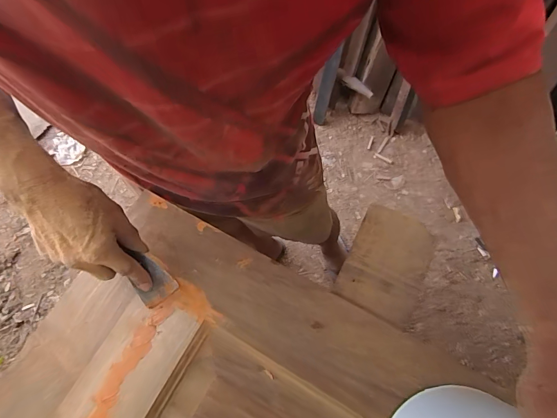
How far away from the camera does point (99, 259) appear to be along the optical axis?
1.118 feet

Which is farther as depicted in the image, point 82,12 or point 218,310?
point 218,310

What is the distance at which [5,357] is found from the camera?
1202 millimetres

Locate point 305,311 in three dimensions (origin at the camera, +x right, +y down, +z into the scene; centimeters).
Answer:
(3.3, 12.6, 40.4)

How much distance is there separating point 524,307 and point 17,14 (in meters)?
0.358

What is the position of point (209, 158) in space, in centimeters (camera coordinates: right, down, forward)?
(-7.4, -5.3, 35.0)

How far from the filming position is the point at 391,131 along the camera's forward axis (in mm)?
1382

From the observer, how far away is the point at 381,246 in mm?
468

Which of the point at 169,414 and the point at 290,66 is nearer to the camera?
the point at 290,66

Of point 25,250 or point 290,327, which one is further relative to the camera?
point 25,250

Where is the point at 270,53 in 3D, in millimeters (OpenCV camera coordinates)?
(-6, -114, 241)

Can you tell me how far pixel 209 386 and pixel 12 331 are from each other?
4.251ft

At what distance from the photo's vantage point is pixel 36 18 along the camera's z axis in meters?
0.190

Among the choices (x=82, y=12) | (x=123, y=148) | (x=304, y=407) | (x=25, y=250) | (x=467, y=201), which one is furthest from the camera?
(x=25, y=250)

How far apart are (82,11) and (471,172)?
10.89 inches

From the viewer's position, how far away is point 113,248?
35.6cm

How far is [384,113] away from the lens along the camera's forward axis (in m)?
1.391

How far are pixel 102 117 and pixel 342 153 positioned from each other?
4.081ft

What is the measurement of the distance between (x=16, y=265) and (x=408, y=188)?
161.3 centimetres

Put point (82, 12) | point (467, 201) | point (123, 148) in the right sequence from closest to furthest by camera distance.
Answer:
point (82, 12), point (467, 201), point (123, 148)

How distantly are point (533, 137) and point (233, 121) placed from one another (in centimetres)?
24.0

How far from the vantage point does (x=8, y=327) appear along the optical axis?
1255 millimetres

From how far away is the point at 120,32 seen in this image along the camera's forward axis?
0.189m
